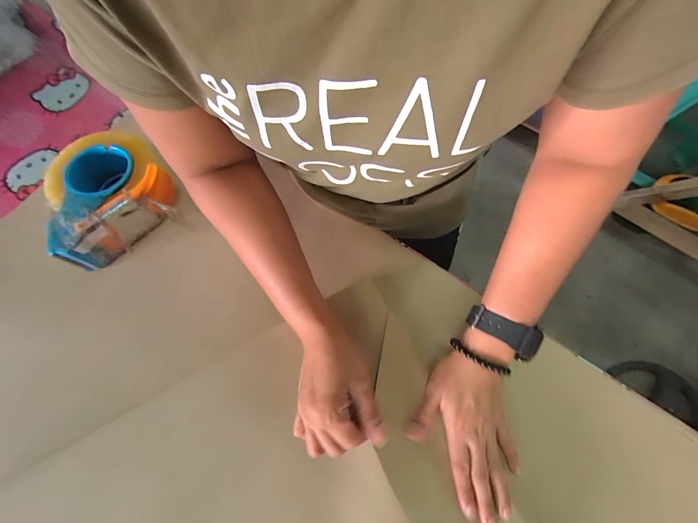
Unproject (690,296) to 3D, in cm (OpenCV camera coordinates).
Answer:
(137.1, 14.1, 124.6)

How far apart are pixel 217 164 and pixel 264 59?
0.513ft

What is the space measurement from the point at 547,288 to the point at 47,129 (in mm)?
700

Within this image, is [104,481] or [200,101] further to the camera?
[104,481]

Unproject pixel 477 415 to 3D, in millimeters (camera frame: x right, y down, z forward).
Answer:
(126, 151, 304)

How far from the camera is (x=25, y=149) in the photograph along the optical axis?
44.9 cm

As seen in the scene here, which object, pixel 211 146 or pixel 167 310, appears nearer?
pixel 211 146

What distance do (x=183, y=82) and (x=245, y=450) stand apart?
35.7 cm

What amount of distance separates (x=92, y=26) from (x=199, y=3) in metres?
0.077

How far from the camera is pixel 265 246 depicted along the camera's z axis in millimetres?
311

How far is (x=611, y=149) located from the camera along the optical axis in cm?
24.2

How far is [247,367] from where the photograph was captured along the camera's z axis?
1.173 feet

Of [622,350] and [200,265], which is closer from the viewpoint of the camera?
[200,265]

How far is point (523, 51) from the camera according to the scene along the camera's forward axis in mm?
161

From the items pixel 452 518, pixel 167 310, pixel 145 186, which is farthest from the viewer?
pixel 167 310

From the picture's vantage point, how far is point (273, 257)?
1.011ft

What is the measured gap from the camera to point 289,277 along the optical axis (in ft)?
1.004

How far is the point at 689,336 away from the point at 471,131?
1629 millimetres

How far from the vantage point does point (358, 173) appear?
0.901 feet

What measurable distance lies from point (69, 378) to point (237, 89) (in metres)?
0.438

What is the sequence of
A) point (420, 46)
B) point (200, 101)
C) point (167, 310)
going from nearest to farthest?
point (420, 46) → point (200, 101) → point (167, 310)

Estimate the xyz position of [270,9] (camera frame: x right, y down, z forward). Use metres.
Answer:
(-0.041, -0.131, 0.162)

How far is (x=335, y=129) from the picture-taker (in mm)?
222
